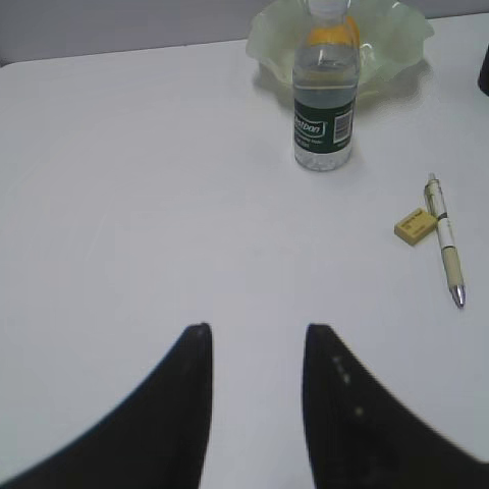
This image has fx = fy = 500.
Relative to the gripper, the bottle is on the right.
The eraser seen at <419, 223> is located 354 millimeters from the end effector's fingertips.
To aim directly at the bottle, the end effector must shift, in its own camera frame, up.
